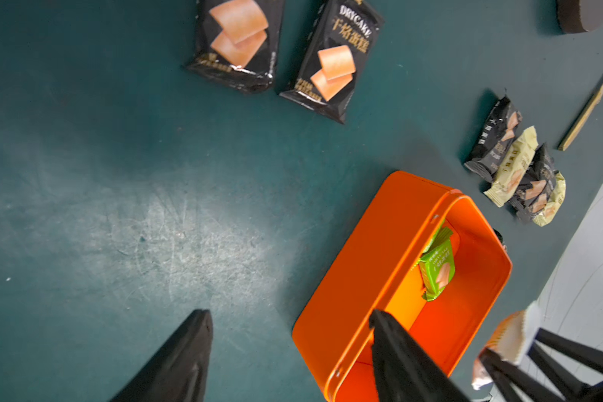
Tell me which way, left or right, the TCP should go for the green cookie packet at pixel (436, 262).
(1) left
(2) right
(2) right
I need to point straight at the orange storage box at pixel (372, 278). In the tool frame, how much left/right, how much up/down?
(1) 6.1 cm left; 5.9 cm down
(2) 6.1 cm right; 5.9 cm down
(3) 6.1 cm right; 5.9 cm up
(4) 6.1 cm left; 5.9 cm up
(2) 6.1 cm right; 5.9 cm down
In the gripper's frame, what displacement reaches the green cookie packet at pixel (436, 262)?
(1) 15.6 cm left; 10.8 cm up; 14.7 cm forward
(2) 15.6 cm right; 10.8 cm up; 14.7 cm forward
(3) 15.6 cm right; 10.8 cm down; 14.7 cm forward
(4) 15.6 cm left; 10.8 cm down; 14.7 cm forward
(3) 15.6 cm right; 10.8 cm down; 14.7 cm forward
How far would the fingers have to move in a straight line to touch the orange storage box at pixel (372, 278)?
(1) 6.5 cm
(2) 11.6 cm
(2) 11.6 cm
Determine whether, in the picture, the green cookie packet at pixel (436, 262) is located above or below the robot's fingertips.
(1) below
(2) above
(2) above
